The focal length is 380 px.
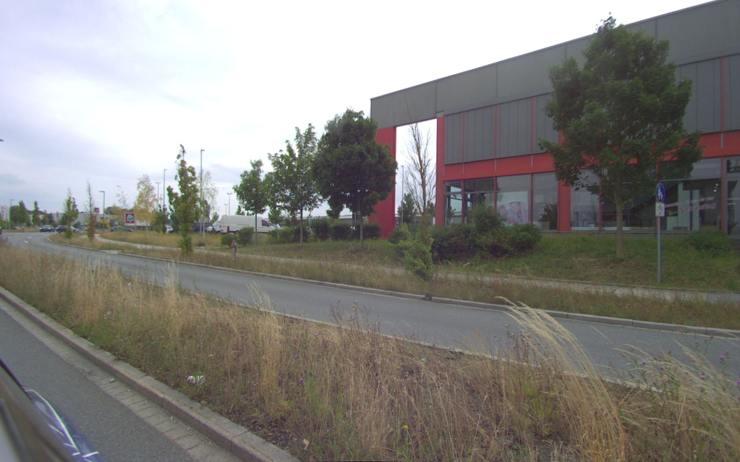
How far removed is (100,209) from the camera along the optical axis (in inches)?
1309

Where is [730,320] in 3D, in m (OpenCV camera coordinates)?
(6.42, 1.54, 6.74)

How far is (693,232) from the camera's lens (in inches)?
661

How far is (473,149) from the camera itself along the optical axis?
83.0ft

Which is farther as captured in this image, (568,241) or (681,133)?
(568,241)

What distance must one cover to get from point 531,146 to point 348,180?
37.2 feet

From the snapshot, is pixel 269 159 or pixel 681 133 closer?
pixel 681 133

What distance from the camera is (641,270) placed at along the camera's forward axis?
13.5 metres

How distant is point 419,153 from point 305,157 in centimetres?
1534

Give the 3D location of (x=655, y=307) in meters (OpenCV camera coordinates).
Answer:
(5.69, 1.49, 7.52)

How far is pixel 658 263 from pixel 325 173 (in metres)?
14.6

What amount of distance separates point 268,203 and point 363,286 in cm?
1905

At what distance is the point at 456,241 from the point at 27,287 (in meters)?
14.5

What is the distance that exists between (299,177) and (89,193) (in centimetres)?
1982

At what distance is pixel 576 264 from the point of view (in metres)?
15.0

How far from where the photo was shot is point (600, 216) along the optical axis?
67.1 feet

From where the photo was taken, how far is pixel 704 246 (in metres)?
15.4

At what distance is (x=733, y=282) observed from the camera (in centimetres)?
1126

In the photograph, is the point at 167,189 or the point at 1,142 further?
the point at 1,142

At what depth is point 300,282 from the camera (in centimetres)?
1299

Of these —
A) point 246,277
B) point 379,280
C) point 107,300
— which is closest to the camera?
point 107,300

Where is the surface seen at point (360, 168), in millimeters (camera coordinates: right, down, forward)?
(-219, -3115, 20160)

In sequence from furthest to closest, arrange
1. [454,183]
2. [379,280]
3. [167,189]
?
1. [454,183]
2. [167,189]
3. [379,280]
